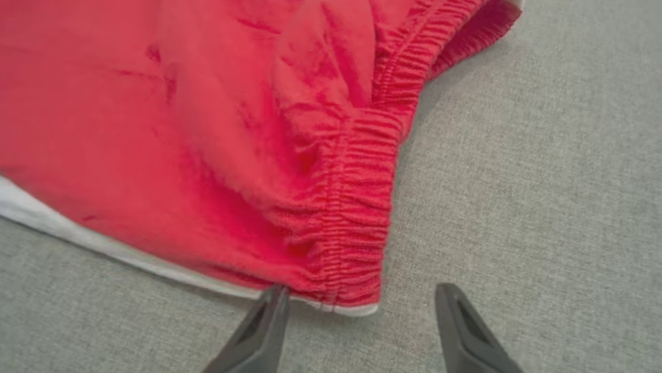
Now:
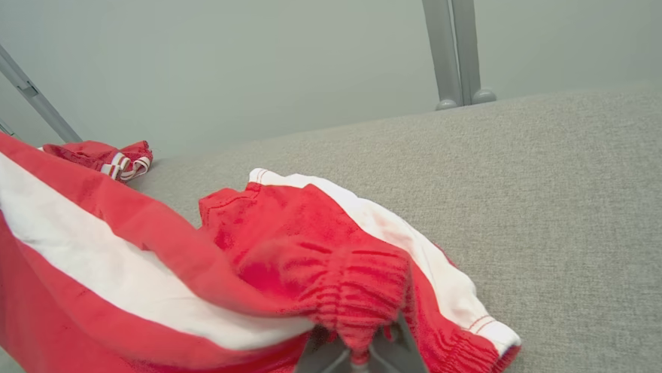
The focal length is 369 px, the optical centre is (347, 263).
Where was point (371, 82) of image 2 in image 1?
out of view
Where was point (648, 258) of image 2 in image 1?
[589, 62]
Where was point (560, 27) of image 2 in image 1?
out of view
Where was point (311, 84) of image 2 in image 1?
out of view
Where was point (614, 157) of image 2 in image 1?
out of view
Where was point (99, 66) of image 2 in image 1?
out of view
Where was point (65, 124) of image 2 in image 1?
out of view
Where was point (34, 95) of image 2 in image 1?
out of view
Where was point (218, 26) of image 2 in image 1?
out of view
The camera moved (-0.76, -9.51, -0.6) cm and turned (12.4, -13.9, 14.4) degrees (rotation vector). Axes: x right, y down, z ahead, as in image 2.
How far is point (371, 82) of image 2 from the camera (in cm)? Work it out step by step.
Same point in image 1: out of view, so can't triangulate
Depth ≈ 61.0 cm
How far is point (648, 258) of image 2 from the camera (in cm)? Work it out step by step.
Same point in image 1: (589, 62)
Lens distortion: small
Corrected for the turn = (589, 62) rotated by (-12.4, 13.9, -14.4) degrees = (645, 62)
Shift in y = 62 − 258 = -196 px
Pixels from centre = 62 − 263 = -201 px
Depth = (focal length × move down − pixels from centre × move ahead) / shift = (369 × (-9.51) − (-201) × (-0.6)) / (-196) = (-3509.19 − 120.6) / (-196) = -3629.79 / (-196) = 18.5 cm
